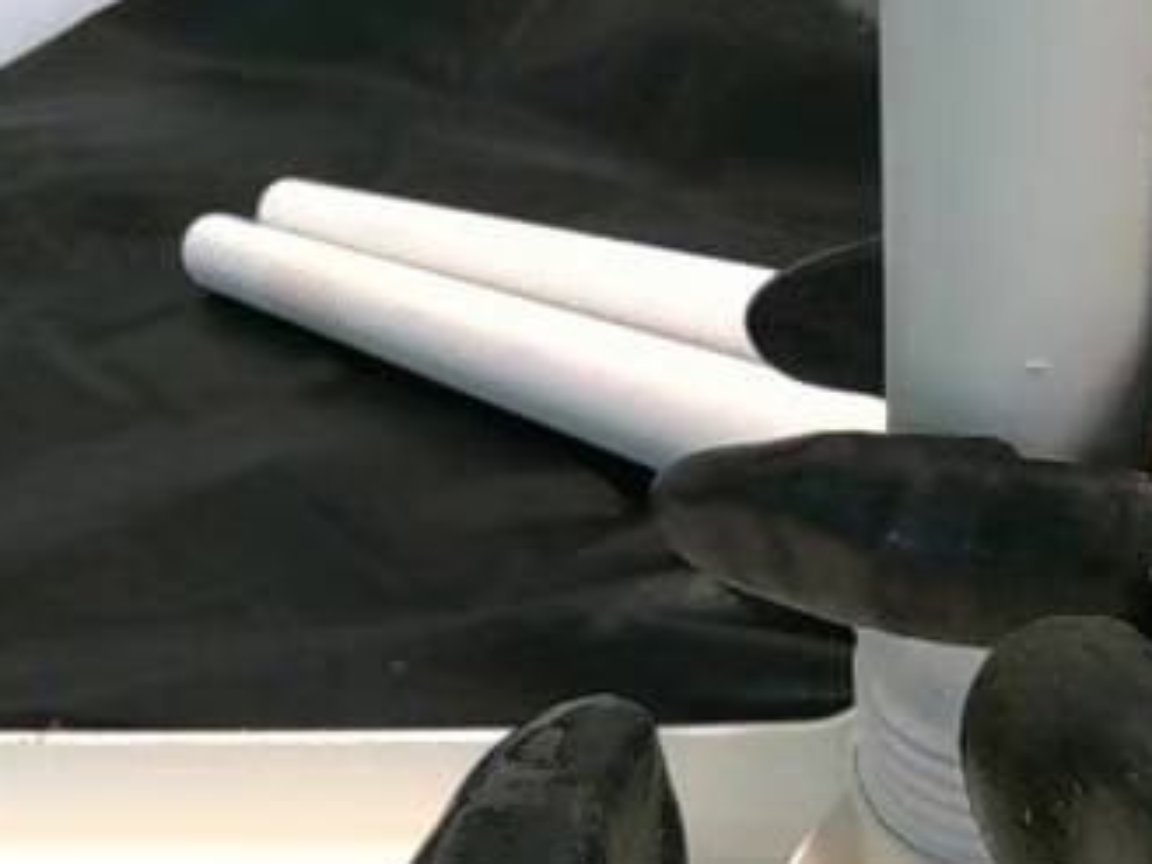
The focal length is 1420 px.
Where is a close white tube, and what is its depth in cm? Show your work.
Location: (632, 393)
Edges: (510, 411), (540, 307)
Size in the image = sqrt((540 - 510)^2 + (411 - 307)^2) = 108 px
True size ≈ 2.7 cm
Distance from the camera = focal length * true size / size in the image = 1420 * 2.7 / 108 = 35.5 cm
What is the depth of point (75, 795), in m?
0.24
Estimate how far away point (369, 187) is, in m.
0.44
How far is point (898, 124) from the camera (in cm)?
16.2
